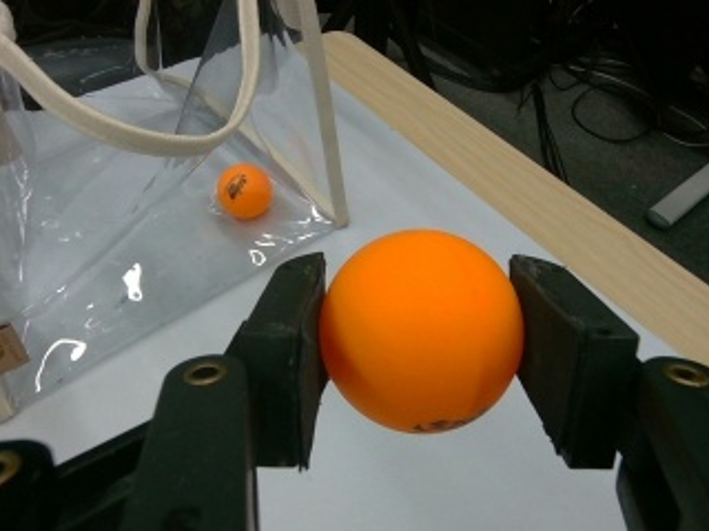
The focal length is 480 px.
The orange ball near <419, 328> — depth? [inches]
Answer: 3.0
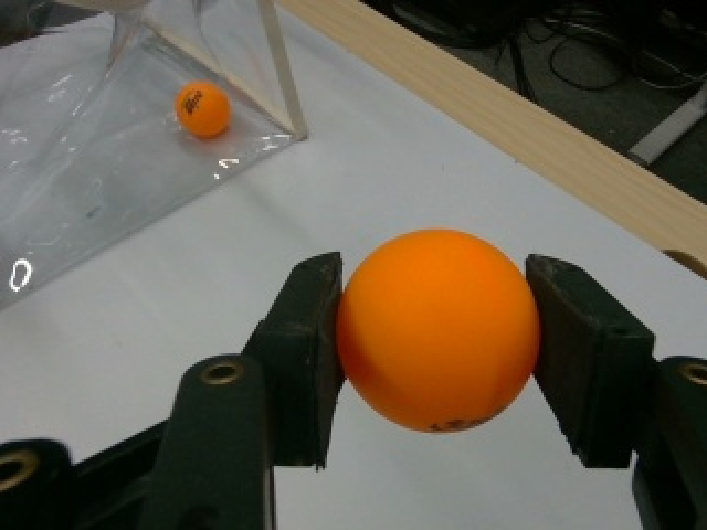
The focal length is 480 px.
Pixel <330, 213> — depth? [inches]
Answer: 13.5
